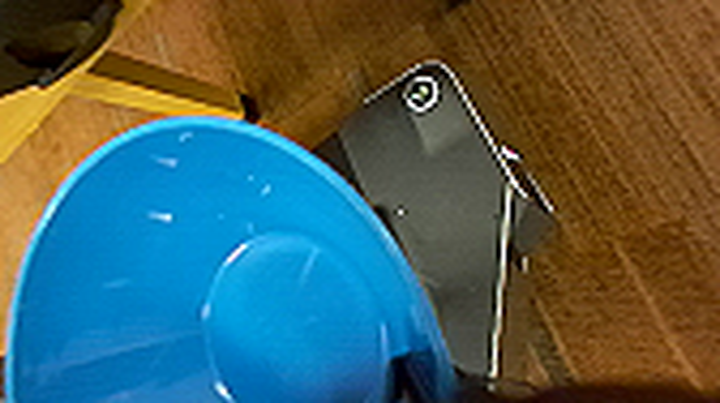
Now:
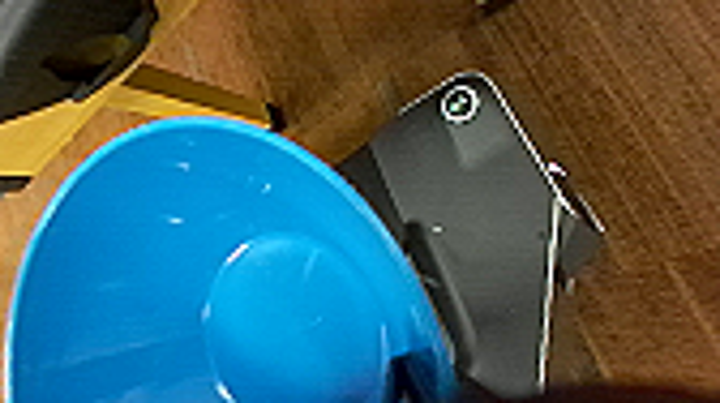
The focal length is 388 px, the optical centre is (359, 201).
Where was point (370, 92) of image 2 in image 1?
[341, 82]
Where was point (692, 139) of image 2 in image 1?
[637, 127]
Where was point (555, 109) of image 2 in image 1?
[515, 99]
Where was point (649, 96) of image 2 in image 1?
[599, 86]
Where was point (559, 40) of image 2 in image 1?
[518, 33]
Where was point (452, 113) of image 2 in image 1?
[414, 102]
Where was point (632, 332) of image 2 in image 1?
[584, 308]
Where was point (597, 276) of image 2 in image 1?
[552, 256]
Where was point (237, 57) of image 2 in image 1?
[209, 47]
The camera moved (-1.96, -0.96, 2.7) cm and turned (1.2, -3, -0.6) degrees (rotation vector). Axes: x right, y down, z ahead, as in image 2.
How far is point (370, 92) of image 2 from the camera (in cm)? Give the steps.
Same point in image 1: (341, 82)
Lens distortion: small
With the camera's turn undone = (341, 82) rotated by (-1.2, 3, 0.6) degrees = (363, 91)
Parallax in x = 363 − 370 = -7 px, too small to triangulate
Depth by eye ≈ 99.6 cm
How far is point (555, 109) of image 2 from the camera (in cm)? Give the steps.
Same point in image 1: (515, 99)
Lens distortion: small
With the camera's turn undone = (515, 99) rotated by (-1.2, 3, 0.6) degrees = (539, 107)
Parallax in x = 539 − 555 = -16 px
Pixels from centre = 539 − 359 = 180 px
Depth = (focal length × move right − pixels from centre × move ahead) ÷ parallax = (388 × (-1.96) − 180 × 2.7) ÷ (-16) = (-760.48 − 486) ÷ (-16) = -1246.48 ÷ (-16) = 77.9 cm
